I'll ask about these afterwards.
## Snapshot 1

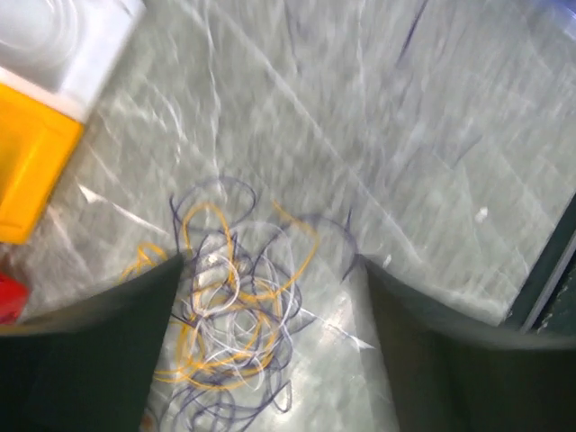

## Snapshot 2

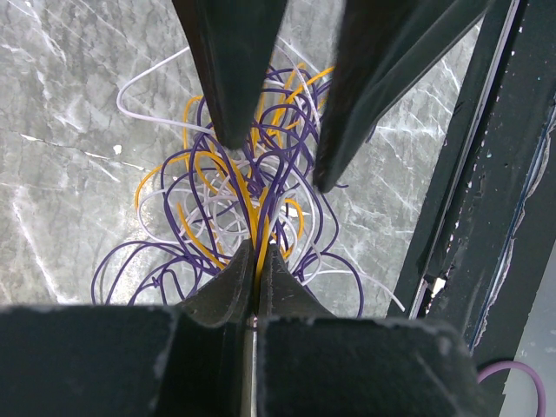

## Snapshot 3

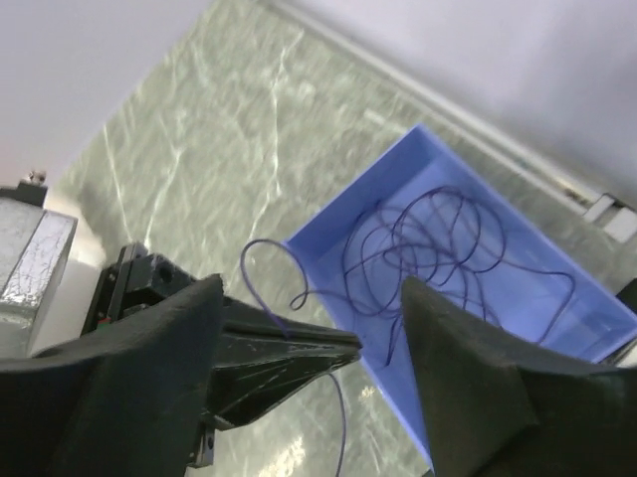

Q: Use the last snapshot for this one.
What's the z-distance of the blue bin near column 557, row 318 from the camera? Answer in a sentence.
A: It's 12.7 inches away.
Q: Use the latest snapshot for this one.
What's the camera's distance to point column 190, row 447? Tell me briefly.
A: Looks like 4.6 inches.
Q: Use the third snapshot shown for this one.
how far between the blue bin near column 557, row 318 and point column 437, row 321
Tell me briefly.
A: Around 10.8 inches.
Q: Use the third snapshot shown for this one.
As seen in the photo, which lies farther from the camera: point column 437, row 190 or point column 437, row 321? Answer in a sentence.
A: Point column 437, row 190 sits farther back.
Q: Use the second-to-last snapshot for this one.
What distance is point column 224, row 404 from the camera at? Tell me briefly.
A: Estimated at 2.5 inches.
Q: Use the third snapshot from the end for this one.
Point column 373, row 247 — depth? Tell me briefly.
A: Roughly 13.6 inches.
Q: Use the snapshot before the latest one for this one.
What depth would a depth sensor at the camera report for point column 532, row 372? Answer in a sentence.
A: Point column 532, row 372 sits about 13.9 inches away.
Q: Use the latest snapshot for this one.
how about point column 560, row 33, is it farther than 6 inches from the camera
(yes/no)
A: yes
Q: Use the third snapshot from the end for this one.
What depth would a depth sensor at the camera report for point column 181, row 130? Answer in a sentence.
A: That's 13.4 inches.
